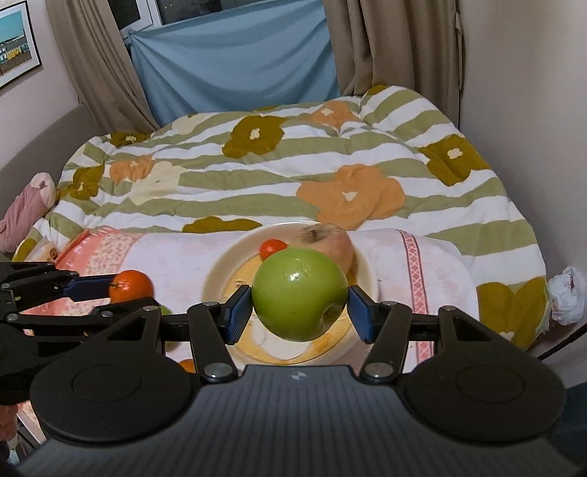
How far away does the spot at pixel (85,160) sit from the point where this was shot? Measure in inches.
41.4in from the camera.
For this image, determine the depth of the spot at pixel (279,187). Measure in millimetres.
Roughly 756mm.
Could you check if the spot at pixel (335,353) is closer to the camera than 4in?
Nope.
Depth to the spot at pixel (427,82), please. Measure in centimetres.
Roughly 108.0cm.
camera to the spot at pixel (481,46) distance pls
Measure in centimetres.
72.8cm.
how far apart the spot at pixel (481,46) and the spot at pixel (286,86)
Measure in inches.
They're about 39.8in apart.
